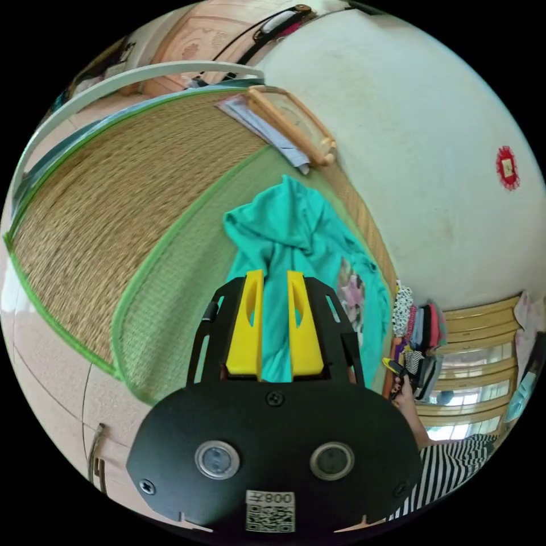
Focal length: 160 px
the depth at the spot at pixel <300, 209>?
[a] 24.0 centimeters [b] 46.2 centimeters
[b] 46.2 centimeters
Which is at less depth: the spot at pixel <234, 238> or the spot at pixel <269, 182>?
[a] the spot at pixel <269, 182> [b] the spot at pixel <234, 238>
[b] the spot at pixel <234, 238>
I want to know how far the spot at pixel <351, 280> is from the camera.
[a] 30.3 centimeters [b] 60.8 centimeters
[b] 60.8 centimeters
From this vantage point, how far off is the spot at pixel <142, 357>?
[a] 1.7 centimeters [b] 3.6 centimeters [c] 16.6 centimeters [d] 7.7 centimeters
[c] 16.6 centimeters
I want to know how far the spot at pixel <212, 158> is from the camera.
[a] 117.9 centimeters [b] 59.1 centimeters [c] 29.6 centimeters [d] 235.0 centimeters
[c] 29.6 centimeters
